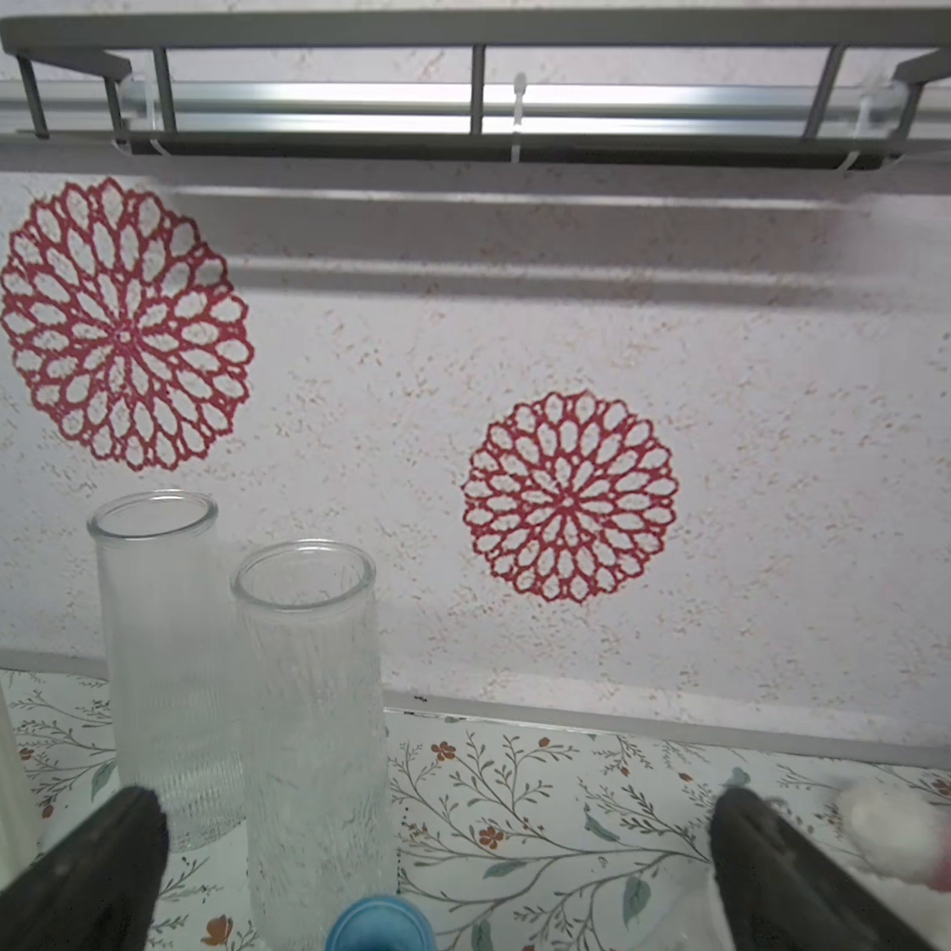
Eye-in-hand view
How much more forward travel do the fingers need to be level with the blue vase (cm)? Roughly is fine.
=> 6 centimeters
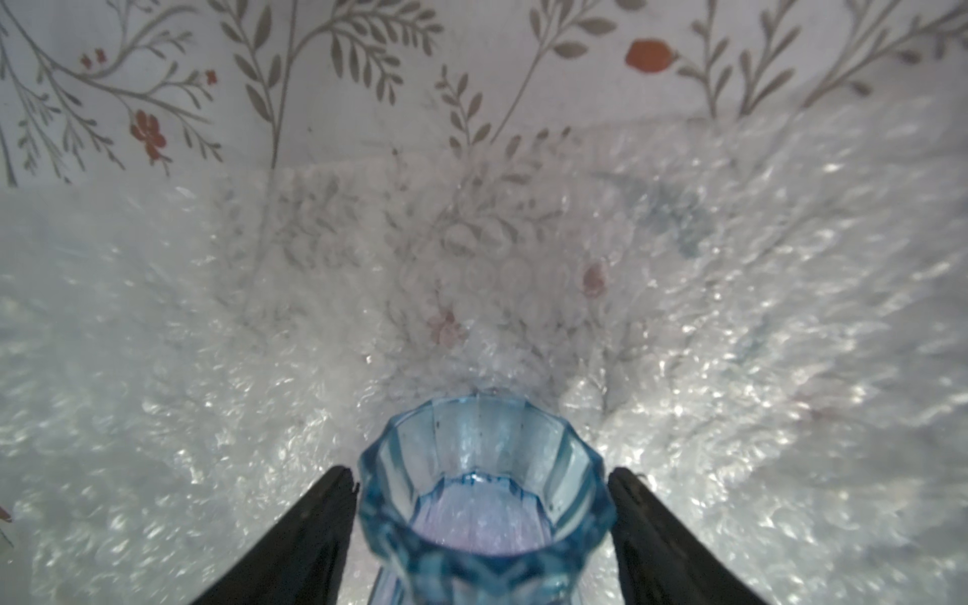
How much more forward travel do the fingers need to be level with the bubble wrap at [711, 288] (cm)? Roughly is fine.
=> 2 centimeters
